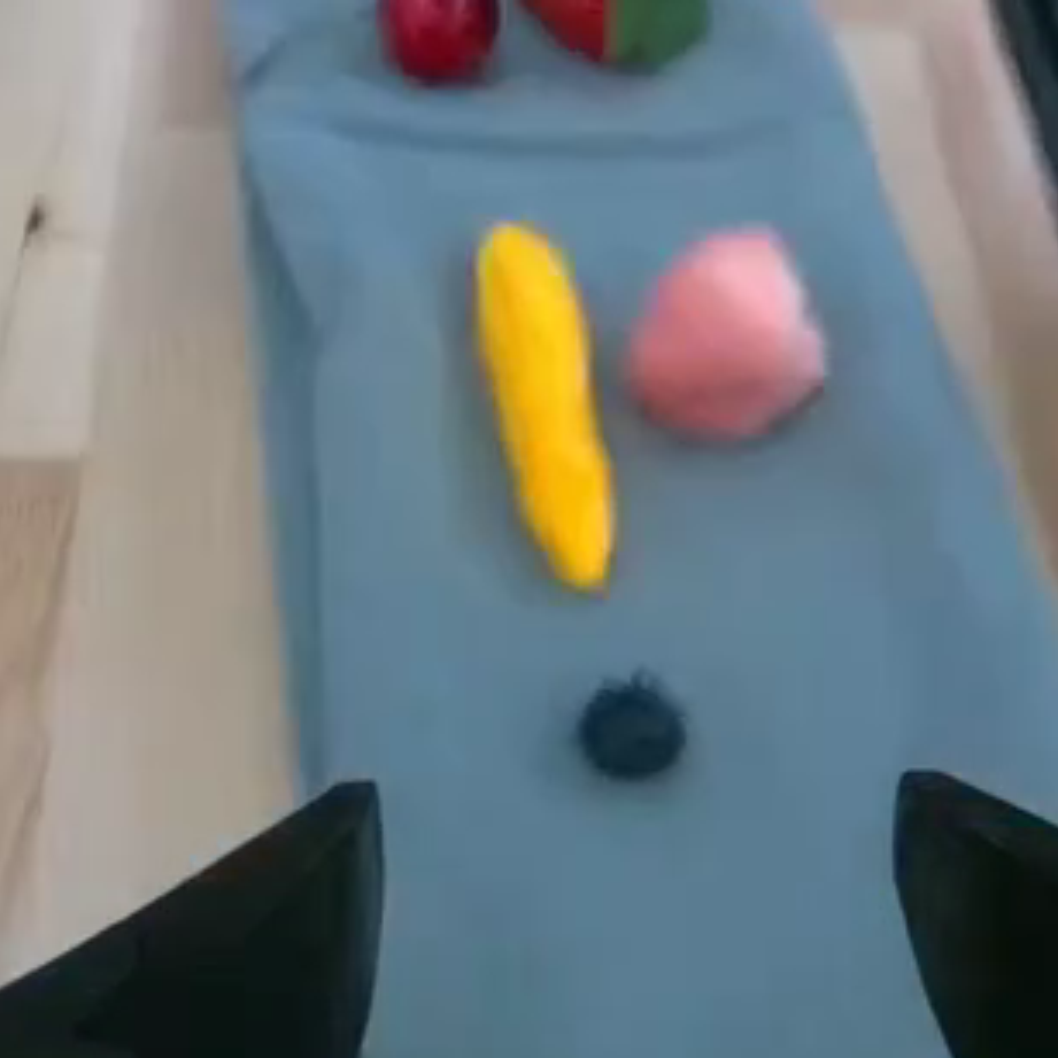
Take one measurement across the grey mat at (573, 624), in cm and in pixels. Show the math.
Real span ≈ 12.5 cm
Opposite edges: (287, 652), (1045, 580)
Span in pixels = √((1045 − 287)² + (652 − 580)²) = 761 px
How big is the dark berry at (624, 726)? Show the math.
Real span ≈ 1.5 cm
Opposite edges: (593, 695), (669, 770)
Span in pixels = √((669 − 593)² + (770 − 695)²) = 107 px
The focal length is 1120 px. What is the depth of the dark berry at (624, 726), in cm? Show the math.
Depth = focal length × real span ÷ span in pixels = 1120 × 1.5 ÷ 107 = 15.7 cm
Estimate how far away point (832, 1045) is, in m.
0.149
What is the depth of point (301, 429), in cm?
17.7
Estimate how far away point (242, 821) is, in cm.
15.9
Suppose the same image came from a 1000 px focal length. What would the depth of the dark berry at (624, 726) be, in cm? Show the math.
Depth = focal length × real span ÷ span in pixels = 1000 × 1.5 ÷ 107 = 14.0 cm
